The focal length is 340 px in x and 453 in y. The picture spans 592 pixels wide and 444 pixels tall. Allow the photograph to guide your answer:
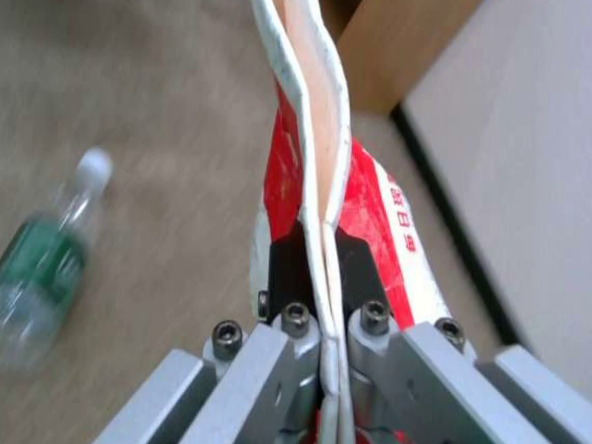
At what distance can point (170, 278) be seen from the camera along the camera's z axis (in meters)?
0.397

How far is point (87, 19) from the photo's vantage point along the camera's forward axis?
502 millimetres

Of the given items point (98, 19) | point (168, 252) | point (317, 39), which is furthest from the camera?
point (98, 19)

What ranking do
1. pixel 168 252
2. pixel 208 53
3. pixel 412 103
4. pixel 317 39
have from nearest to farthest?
1. pixel 317 39
2. pixel 168 252
3. pixel 208 53
4. pixel 412 103

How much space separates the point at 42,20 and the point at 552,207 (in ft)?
2.978

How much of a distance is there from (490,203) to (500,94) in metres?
0.176

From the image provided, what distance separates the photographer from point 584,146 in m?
0.641

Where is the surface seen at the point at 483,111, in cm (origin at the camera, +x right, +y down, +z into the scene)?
(41.9, -18.5, 77.0)

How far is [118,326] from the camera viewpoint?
13.42 inches

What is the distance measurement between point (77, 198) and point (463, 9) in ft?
2.632

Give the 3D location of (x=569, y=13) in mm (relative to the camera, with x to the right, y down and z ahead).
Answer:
(508, -290, 651)

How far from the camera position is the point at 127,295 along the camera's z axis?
360mm

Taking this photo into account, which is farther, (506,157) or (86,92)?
(506,157)

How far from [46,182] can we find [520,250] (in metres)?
0.839

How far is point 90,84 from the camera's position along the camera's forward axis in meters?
0.453

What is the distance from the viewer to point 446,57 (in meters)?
0.826

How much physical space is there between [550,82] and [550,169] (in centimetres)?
12.6

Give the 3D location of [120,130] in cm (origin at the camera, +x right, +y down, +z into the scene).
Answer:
(-23.8, -9.3, 44.7)

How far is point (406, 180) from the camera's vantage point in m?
0.861

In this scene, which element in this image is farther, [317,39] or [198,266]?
[198,266]

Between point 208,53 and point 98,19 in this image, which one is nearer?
point 98,19

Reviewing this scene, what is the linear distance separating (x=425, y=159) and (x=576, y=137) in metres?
0.300

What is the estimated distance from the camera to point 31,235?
0.911ft
